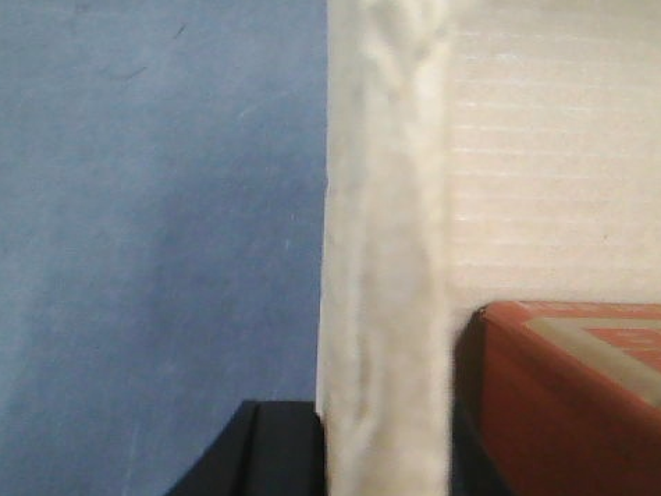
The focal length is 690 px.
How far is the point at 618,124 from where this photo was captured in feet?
0.839

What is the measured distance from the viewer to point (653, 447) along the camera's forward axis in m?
0.141

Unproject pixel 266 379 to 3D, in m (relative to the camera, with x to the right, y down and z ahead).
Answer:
(-0.045, 0.094, 0.489)

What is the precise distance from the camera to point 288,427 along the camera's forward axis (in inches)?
4.09

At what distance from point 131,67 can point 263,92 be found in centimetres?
12.2

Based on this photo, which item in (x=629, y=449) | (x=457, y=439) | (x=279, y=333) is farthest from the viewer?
(x=279, y=333)

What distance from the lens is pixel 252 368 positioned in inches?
19.40

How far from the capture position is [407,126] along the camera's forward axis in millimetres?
76

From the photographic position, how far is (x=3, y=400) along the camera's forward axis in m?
0.467

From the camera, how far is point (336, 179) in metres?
0.093

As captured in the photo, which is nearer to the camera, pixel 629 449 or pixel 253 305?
pixel 629 449

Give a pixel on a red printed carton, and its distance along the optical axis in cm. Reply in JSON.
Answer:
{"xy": [606, 432], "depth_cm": 15.7}

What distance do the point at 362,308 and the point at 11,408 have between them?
1.489 ft

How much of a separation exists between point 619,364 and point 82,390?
0.397 m

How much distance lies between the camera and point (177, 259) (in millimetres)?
532

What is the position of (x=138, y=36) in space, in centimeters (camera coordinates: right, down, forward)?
(-17.8, -19.6, 64.4)

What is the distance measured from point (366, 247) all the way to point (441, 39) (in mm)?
24

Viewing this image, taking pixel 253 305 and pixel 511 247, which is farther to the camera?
pixel 253 305
